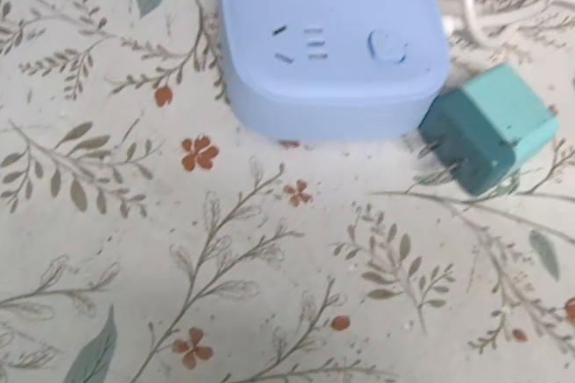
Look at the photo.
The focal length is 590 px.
Hauling the teal plug over to the blue square socket block at (327, 29), which side of the teal plug is the leading side, right or left?
Left
Sweeping a sheet leftward across the whole view, which ends up covered first: the blue square socket block at (327, 29) or the teal plug?
The teal plug
